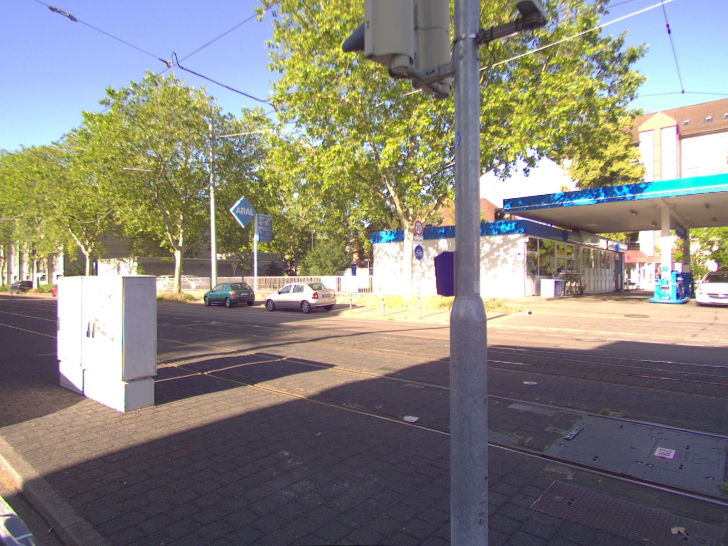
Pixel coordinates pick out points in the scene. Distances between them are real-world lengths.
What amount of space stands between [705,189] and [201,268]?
1752 inches

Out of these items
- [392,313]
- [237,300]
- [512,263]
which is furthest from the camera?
[237,300]

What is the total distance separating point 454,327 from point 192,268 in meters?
40.7

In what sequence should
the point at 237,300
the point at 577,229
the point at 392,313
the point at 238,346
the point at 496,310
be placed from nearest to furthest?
1. the point at 238,346
2. the point at 496,310
3. the point at 392,313
4. the point at 237,300
5. the point at 577,229

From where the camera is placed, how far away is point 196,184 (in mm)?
36343

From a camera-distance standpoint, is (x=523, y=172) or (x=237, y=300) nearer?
(x=523, y=172)

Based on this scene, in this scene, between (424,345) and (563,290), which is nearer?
(424,345)

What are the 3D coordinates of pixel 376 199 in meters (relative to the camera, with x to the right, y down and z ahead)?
(0.69, -4.02, 25.58)

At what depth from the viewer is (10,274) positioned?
77.2 m

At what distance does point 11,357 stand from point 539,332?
12.6m

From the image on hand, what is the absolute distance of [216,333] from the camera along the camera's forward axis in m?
11.4

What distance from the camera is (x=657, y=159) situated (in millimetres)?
50667

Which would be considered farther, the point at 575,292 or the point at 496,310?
the point at 575,292

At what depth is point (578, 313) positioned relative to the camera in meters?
17.7

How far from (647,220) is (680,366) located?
2446 cm

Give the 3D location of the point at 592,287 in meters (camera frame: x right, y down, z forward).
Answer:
(16.55, 1.01, 33.56)

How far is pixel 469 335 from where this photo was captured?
1169cm

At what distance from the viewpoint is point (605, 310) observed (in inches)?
714

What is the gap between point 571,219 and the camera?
87.4ft

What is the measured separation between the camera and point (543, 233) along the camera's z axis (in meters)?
25.0

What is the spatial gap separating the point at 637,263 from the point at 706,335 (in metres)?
42.0

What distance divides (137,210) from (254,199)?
9080mm

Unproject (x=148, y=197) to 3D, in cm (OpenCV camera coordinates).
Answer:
(-1713, -580, 3536)
